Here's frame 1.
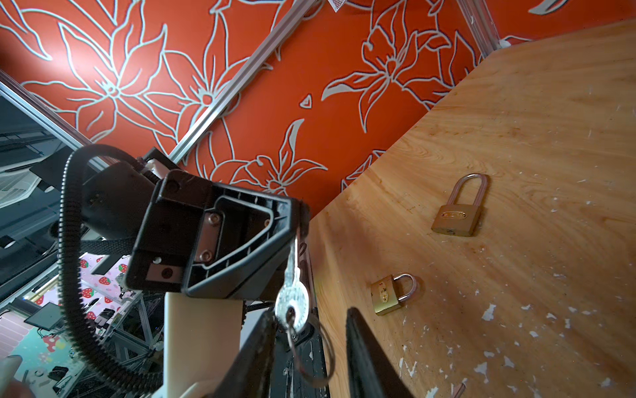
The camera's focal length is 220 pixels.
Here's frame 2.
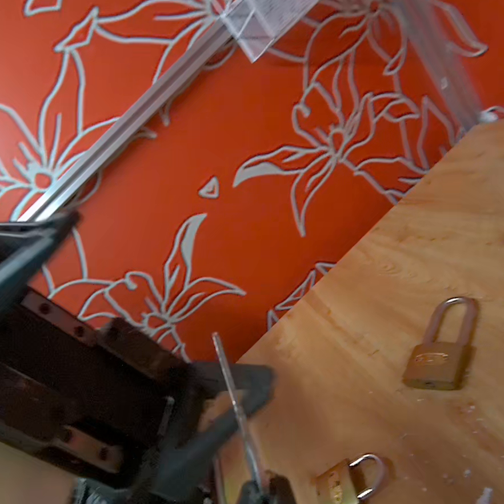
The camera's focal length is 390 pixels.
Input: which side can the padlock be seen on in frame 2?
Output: right
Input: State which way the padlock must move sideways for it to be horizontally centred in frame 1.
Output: left
